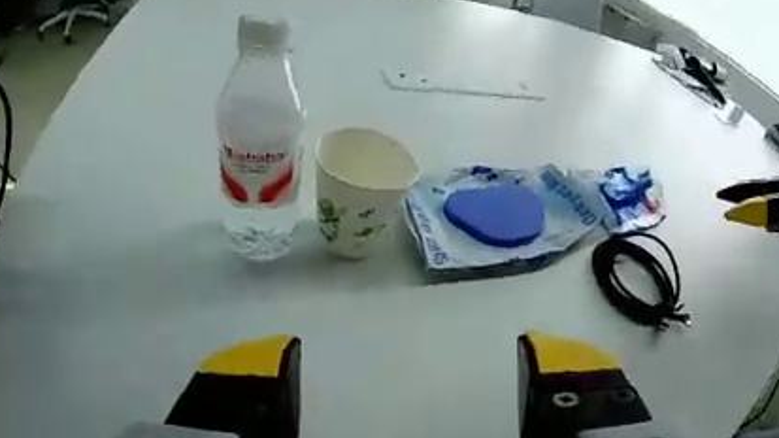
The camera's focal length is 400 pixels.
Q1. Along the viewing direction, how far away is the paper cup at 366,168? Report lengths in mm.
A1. 292 millimetres

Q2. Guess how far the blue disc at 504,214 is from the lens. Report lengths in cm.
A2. 36.9 centimetres

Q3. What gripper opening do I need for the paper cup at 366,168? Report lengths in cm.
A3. 5.9 centimetres

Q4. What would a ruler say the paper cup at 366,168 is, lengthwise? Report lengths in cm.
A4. 9.5 centimetres

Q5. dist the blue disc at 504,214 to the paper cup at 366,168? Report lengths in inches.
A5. 5.9 inches

